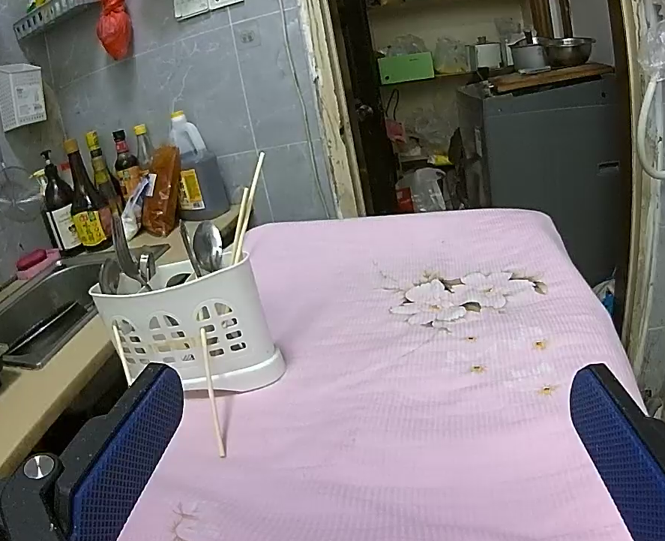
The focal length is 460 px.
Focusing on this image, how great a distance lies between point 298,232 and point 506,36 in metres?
1.746

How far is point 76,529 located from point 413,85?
224.6cm

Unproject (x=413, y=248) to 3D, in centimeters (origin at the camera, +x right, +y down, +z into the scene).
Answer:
(11.9, -3.2, 67.2)

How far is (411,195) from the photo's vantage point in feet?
6.181

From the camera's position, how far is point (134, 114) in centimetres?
103.9

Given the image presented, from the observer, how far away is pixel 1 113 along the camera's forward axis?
0.867 metres

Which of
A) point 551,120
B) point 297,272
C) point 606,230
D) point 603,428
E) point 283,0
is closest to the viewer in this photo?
point 603,428

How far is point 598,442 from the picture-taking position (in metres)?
0.089

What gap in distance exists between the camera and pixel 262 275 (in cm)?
67.0

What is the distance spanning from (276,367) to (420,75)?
5.877 feet

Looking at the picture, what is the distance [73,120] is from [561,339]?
4.093 ft

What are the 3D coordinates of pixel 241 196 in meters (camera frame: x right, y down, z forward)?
(-0.220, -0.175, 1.080)

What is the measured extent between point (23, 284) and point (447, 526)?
1002 mm

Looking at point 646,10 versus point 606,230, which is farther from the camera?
point 606,230

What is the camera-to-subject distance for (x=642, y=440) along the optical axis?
2.83 inches

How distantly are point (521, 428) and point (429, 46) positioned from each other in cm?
210.3

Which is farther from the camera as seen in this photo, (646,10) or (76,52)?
(76,52)

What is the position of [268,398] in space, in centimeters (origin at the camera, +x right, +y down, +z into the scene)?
(-6.4, 12.7, 44.2)

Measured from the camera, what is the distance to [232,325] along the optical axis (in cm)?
43.5

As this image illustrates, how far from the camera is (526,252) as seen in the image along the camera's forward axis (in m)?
0.585

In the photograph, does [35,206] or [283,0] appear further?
[35,206]

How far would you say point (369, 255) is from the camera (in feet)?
2.236

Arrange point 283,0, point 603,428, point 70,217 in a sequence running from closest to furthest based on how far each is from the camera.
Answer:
1. point 603,428
2. point 283,0
3. point 70,217
